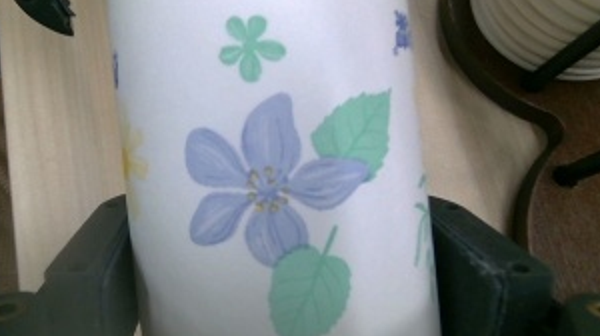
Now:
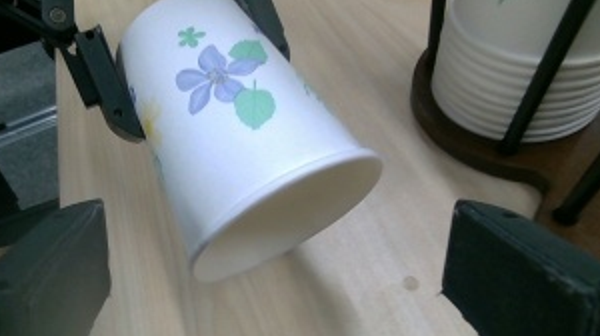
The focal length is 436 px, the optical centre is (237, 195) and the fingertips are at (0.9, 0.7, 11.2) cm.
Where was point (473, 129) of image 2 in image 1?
[502, 50]
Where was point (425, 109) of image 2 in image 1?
[454, 11]
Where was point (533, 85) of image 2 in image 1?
out of view
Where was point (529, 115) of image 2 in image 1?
[579, 55]
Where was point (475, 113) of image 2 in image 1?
[513, 34]
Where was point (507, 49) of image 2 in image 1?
out of view
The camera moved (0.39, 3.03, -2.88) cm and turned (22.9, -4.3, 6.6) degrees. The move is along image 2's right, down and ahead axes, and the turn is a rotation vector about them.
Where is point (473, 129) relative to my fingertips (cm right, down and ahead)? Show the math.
Same point in image 1: (502, 50)
Lens distortion: small
Without the rotation = (502, 50) rotated by (-22.9, 4.3, -6.6) degrees = (522, 196)
Disparity in y = 196 - 129 = 67 px
Pixels from centre = 196 - 195 = 1 px
Depth = (focal length · move down - pixels from centre · move ahead) / disparity = (436 · 3.03 - 1 · (-2.88)) / 67 = (1321.08 - (-2.88)) / 67 = 1323.96 / 67 = 19.8 cm
Right of the camera = (x - centre x) · depth / focal length = (473 - 237) · 19.8 / 436 = 10.7 cm
Down from the camera = (y - centre y) · depth / focal length = (129 - 195) · 19.8 / 436 = -3.0 cm
From the fingertips = (right, down, depth) - fingertips = (10.7, -3.0, 19.8) - (0.9, 0.7, 11.2) = (9.8, -3.7, 8.6) cm
Between the fingers? no
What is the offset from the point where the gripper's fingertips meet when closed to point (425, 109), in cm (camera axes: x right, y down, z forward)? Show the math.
Same point in image 1: (454, 11)
Lens distortion: small
Without the rotation = (454, 11) rotated by (-22.9, 4.3, -6.6) degrees = (462, 168)
Disparity in y = 168 - 109 = 59 px
Pixels from centre = 168 - 195 = -27 px
Depth = (focal length · move down - pixels from centre · move ahead) / disparity = (436 · 3.03 - (-27) · (-2.88)) / 59 = (1321.08 - 77.76) / 59 = 1243.32 / 59 = 21.1 cm
Right of the camera = (x - centre x) · depth / focal length = (425 - 237) · 21.1 / 436 = 9.1 cm
Down from the camera = (y - centre y) · depth / focal length = (109 - 195) · 21.1 / 436 = -4.2 cm
From the fingertips = (right, down, depth) - fingertips = (9.1, -4.2, 21.1) - (0.9, 0.7, 11.2) = (8.2, -4.9, 9.9) cm
Between the fingers? no
